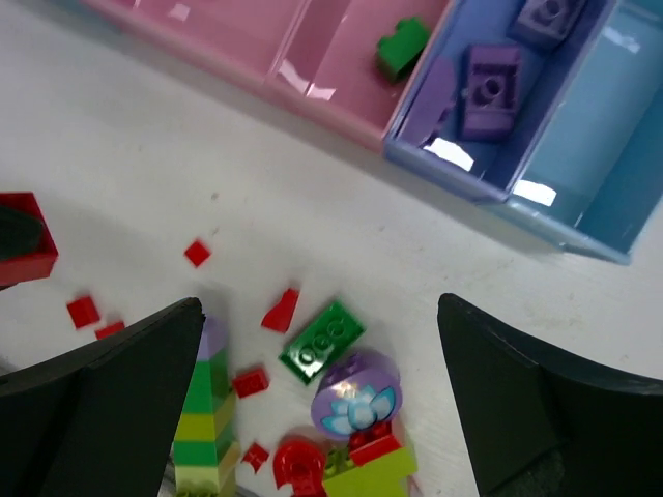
To centre the light blue end bin at pixel (610, 167) in the photo, should the light blue end bin at pixel (610, 167) be slid left or right, as seen from the camera?
A: left
B: right

A

Say someone nudges the light blue end bin at pixel (610, 167) straight toward the middle of the picture. Would it slide right or left?
A: left
B: right

A

